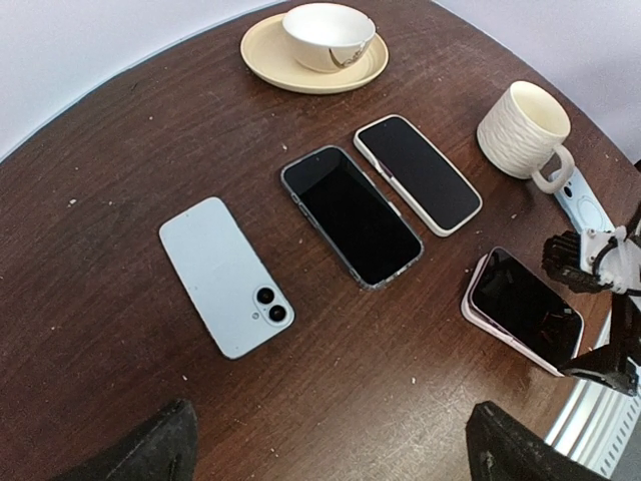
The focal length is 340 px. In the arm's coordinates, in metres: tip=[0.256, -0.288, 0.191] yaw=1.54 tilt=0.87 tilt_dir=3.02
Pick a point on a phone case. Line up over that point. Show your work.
Phone case: at (218, 268)
Spot straight below the gripper: (310, 409)
Gap right in the image ≈ -0.084 m
Gap up in the image ≈ 0.116 m
Image right, in the arm's axes = (cos(yaw), sin(yaw)) = (cos(1.54), sin(1.54)) = (0.031, 1.000)
Image up, in the arm's axes = (-sin(yaw), cos(yaw)) = (-1.000, 0.031)
Move = gap right × image right + gap up × image up = -0.084 × (0.031, 1.000) + 0.116 × (-1.000, 0.031) = (-0.119, -0.080) m
Target = tip + move = (0.256, -0.288) + (-0.119, -0.080) = (0.137, -0.368) m
Distance to move = √((-0.119)² + (-0.080)²) = 0.143 m
Lined up before moving (within 0.02 m)? 0.143 ≥ 0.02, so no
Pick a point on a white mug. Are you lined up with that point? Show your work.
White mug: at (524, 129)
Spot straight below the gripper: (310, 409)
Gap right in the image ≈ 0.223 m
Gap up in the image ≈ 0.265 m
Image right, in the arm's axes = (cos(yaw), sin(yaw)) = (cos(1.54), sin(1.54)) = (0.031, 1.000)
Image up, in the arm's axes = (-sin(yaw), cos(yaw)) = (-1.000, 0.031)
Move = gap right × image right + gap up × image up = 0.223 × (0.031, 1.000) + 0.265 × (-1.000, 0.031) = (-0.258, 0.231) m
Target = tip + move = (0.256, -0.288) + (-0.258, 0.231) = (-0.002, -0.057) m
Distance to move = √((-0.258)² + 0.231²) = 0.346 m
Lined up (within 0.02 m)? 0.346 ≥ 0.02, so no
